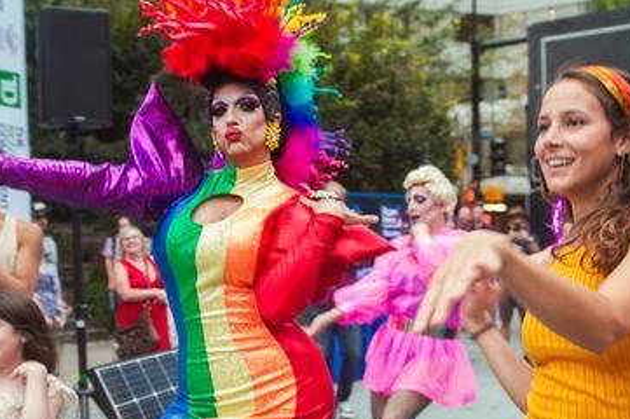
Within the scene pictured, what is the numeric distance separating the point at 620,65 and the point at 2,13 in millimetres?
5052

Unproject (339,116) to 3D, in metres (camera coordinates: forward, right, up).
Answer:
(19.45, 0.51, 1.97)

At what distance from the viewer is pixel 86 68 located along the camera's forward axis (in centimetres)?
536

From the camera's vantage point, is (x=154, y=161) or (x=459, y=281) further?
(x=154, y=161)

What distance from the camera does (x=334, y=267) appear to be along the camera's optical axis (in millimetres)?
2650

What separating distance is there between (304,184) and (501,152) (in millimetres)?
18139

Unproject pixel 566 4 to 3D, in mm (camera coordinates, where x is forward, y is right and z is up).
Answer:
(44501, 12034, 9738)

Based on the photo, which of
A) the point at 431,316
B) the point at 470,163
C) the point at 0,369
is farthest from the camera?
the point at 470,163

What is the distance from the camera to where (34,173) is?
2764mm

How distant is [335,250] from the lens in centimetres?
264

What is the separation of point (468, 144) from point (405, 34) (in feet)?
24.9

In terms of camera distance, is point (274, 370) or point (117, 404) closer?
point (274, 370)

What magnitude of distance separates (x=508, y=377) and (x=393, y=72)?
19198 millimetres

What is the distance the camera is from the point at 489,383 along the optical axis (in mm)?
9708

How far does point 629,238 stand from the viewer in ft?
6.15

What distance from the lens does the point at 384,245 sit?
8.67 ft

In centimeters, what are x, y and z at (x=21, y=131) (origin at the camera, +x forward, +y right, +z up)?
(741, -243, 64)

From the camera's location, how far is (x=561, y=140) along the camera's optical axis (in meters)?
1.99

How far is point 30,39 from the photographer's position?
19.8 m

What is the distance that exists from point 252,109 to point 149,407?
5.99ft

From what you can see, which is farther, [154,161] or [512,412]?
[512,412]

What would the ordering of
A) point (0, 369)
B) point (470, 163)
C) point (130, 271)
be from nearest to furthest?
point (0, 369) < point (130, 271) < point (470, 163)

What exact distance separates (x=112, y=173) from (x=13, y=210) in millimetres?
4767
